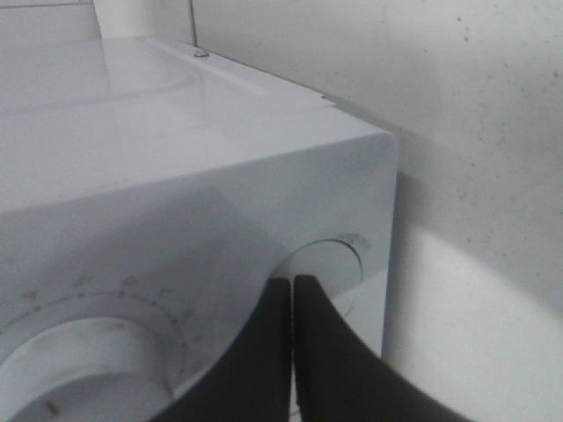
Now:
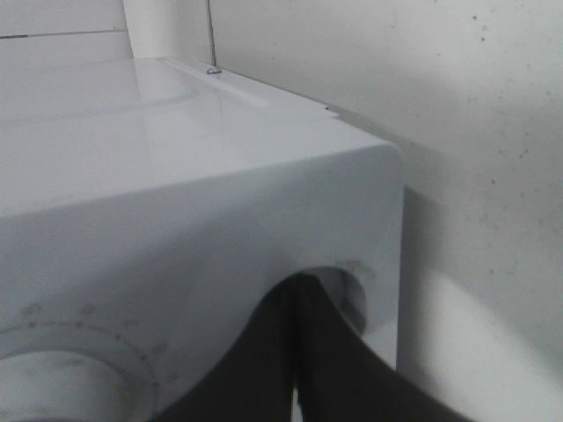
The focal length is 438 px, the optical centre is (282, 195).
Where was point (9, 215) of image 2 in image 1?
[61, 201]
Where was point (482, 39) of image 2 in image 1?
[465, 39]
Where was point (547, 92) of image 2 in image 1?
[521, 89]
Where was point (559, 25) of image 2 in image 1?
[533, 31]
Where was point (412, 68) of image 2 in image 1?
[400, 60]
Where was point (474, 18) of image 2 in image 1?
[458, 19]
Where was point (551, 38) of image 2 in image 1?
[525, 42]
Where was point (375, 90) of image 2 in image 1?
[364, 79]
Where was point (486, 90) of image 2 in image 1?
[469, 84]
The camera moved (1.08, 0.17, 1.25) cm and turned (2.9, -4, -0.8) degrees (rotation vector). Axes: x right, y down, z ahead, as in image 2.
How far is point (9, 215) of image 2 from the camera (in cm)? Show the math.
In image 1: (61, 201)
Lens distortion: small
Corrected for the turn = (61, 201) rotated by (-2.9, 4, 0.8) degrees = (98, 220)
Parallax in x = 98 - 9 = 89 px
Pixels from centre = 98 - 282 = -184 px
Depth = (focal length * move right - pixels from centre * move ahead) / parallax = (438 * 1.08 - (-184) * 1.25) / 89 = (473.04 - (-230)) / 89 = 703.04 / 89 = 7.9 cm
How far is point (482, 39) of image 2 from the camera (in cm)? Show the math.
In image 1: (465, 39)
Lens distortion: small
Corrected for the turn = (465, 39) rotated by (-2.9, 4, 0.8) degrees = (501, 62)
Parallax in y = 62 - 39 = 23 px
Pixels from centre = 62 - 195 = -133 px
Depth = (focal length * move down - pixels from centre * move ahead) / parallax = (438 * 0.17 - (-133) * 1.25) / 23 = (74.46 - (-166.25)) / 23 = 240.71 / 23 = 10.5 cm
